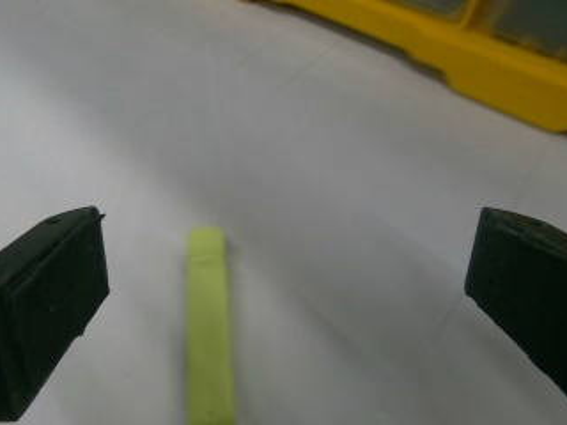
The real-world distance between the point at (241,193) and the point at (91,117) is approximately 88 millimeters.
Comparing the point at (302,305) and the point at (346,169), the smaller distance from the camera belongs to the point at (302,305).
The distance between the lens and the point at (351,46) is 226 millimeters.
The distance between the lens and the point at (316,231) is 153 millimeters.
The z-distance from the camera to the point at (328,270) is 144 millimeters.
The point at (91,117) is at a depth of 181 millimeters.
